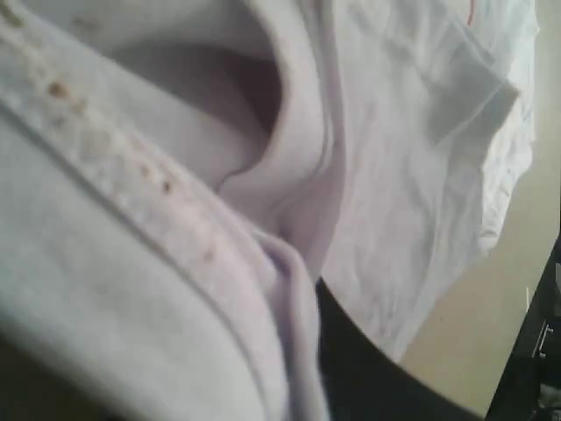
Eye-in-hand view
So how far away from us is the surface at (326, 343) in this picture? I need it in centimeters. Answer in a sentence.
In camera coordinates, the surface at (326, 343) has a depth of 8.1 centimeters.
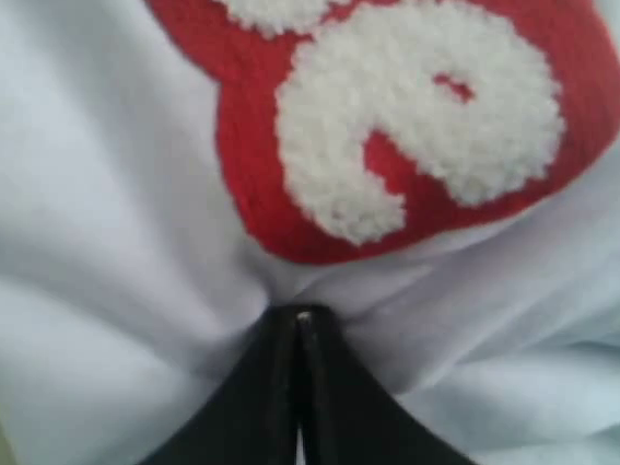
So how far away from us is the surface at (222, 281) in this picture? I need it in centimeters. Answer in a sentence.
In camera coordinates, the surface at (222, 281) has a depth of 10.5 centimeters.
